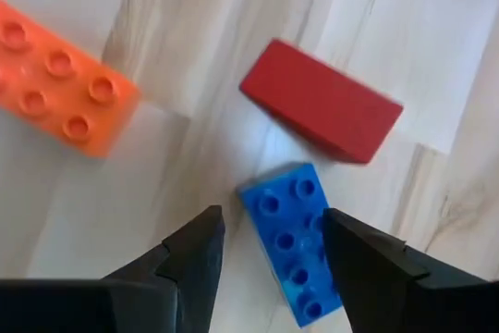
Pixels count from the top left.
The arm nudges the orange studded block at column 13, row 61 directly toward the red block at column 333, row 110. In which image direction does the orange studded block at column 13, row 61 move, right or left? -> right
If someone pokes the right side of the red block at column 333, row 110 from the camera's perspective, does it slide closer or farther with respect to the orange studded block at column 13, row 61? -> closer
